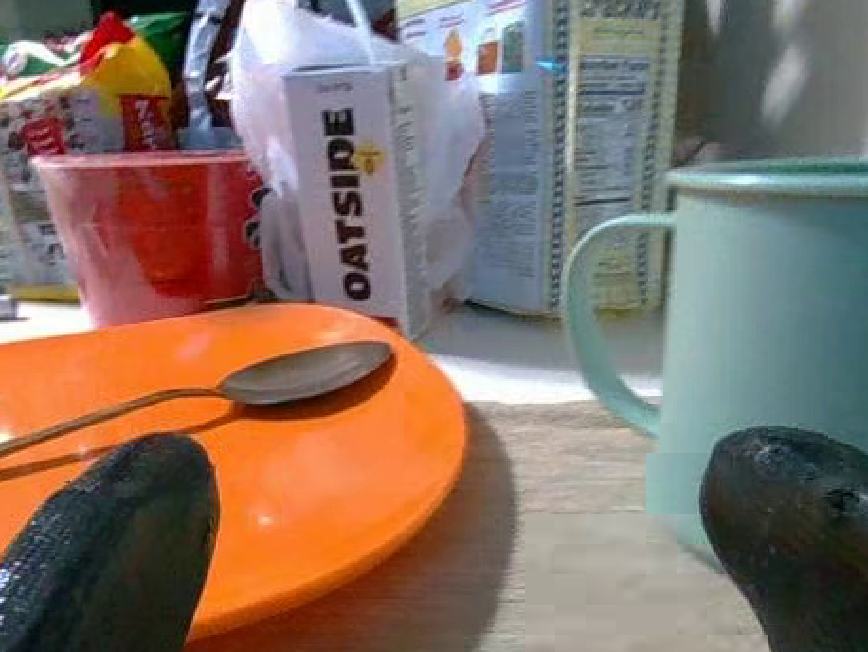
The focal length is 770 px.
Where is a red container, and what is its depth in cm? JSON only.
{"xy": [158, 224], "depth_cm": 34.1}
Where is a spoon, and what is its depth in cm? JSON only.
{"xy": [317, 370], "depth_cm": 25.5}
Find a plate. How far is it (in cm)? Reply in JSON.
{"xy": [342, 503], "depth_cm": 17.9}
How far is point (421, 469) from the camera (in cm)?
18.6
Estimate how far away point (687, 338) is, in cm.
15.7
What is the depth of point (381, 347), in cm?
26.9
